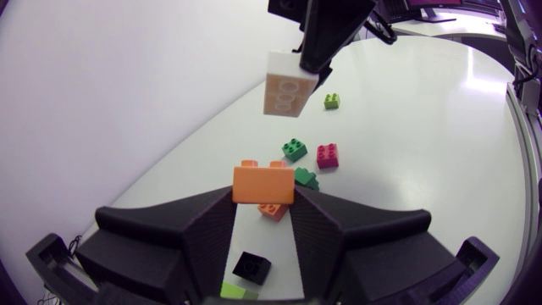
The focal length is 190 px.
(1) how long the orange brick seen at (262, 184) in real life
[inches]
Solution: 1.3 inches.
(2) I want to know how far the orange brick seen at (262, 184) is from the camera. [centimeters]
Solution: 10.5 centimeters.
